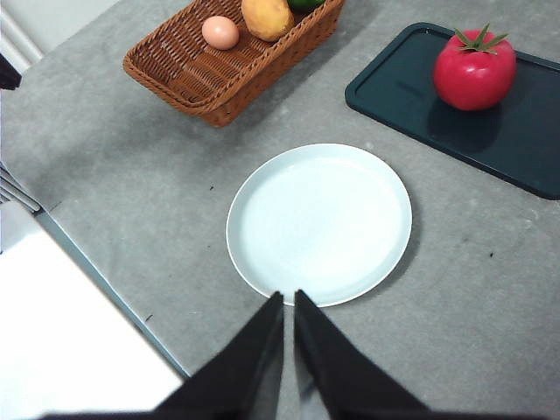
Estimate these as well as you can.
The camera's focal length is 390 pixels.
The brown wicker basket at pixel column 223, row 73 or the glossy red tomato at pixel column 474, row 71: which one is farther away from the camera?
brown wicker basket
Tell me how far into the scene the black tray at pixel column 516, row 144 sits, measured from the camera. Measure in mm. Leave out the unit.
398
Wider than 42 mm? I mean the glossy red tomato at pixel column 474, row 71. Return a boolean.
True
